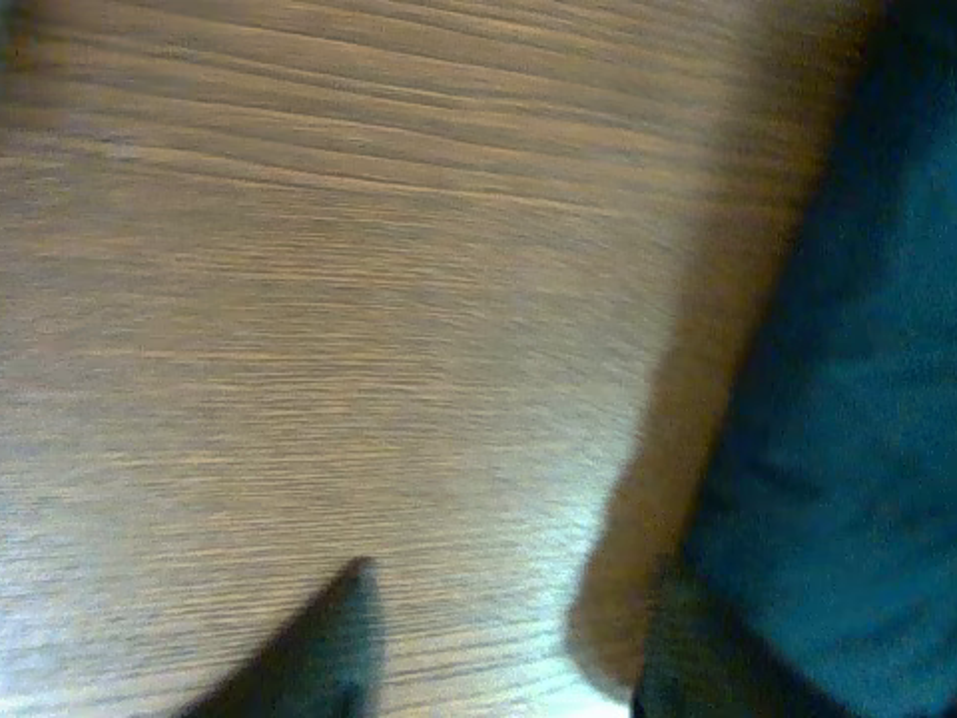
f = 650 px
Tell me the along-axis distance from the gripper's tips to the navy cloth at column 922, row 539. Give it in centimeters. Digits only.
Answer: 9.4
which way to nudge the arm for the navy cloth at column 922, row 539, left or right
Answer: right
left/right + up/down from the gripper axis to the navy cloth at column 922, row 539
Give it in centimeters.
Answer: right by 13.4; down by 7.4
